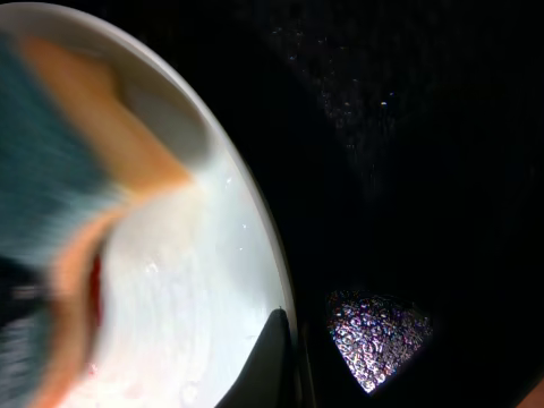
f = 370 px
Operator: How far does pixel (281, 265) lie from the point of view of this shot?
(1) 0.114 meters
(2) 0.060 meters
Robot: (1) 0.114 meters
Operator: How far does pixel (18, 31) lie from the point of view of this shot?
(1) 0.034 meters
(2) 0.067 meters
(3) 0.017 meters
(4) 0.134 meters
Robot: (4) 0.134 meters
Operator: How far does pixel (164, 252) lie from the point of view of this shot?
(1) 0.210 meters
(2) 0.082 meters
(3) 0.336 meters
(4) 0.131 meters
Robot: (4) 0.131 meters
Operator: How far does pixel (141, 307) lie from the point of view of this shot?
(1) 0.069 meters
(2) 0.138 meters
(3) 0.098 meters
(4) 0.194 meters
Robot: (2) 0.138 meters
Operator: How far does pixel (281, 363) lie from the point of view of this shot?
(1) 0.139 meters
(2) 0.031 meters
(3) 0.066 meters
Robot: (3) 0.066 meters
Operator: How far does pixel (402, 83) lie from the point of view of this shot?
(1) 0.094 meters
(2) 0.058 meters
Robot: (1) 0.094 meters
